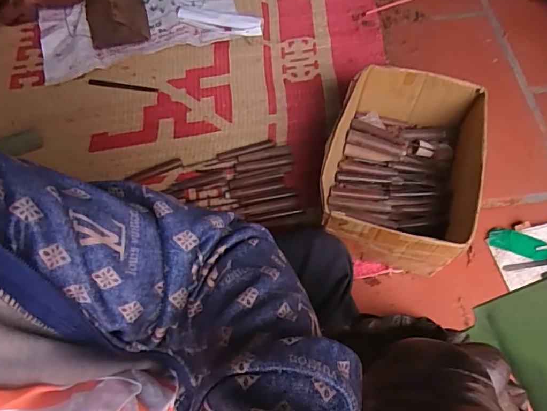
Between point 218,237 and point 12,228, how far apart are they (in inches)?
4.24

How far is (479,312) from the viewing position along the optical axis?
1.289 feet

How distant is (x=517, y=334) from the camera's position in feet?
1.174

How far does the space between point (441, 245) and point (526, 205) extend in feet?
1.024

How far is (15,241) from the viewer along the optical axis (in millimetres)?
184

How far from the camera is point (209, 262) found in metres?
0.244

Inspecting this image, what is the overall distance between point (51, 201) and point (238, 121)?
72.1cm

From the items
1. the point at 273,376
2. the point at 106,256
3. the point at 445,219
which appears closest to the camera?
the point at 273,376

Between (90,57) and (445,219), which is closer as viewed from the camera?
(445,219)

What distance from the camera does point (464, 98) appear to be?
0.772 m

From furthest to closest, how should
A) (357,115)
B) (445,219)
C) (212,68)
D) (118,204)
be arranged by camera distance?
(212,68) → (357,115) → (445,219) → (118,204)

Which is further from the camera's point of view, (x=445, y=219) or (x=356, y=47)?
(x=356, y=47)

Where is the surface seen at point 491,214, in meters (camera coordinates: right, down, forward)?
(0.421, 0.017, 0.812)

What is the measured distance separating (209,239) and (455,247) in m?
0.495

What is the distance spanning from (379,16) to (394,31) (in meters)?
0.051

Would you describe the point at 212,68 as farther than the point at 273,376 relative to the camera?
Yes

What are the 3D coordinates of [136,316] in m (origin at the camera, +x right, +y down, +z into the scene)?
(-0.074, 0.060, 0.222)

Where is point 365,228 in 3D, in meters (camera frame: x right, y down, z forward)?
(0.143, 0.035, 0.648)

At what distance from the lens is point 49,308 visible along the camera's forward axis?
19.2 centimetres

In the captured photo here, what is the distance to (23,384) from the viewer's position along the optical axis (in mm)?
178

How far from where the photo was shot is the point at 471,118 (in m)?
0.770

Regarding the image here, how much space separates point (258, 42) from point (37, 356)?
0.902m

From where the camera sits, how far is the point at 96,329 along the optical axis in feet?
0.710
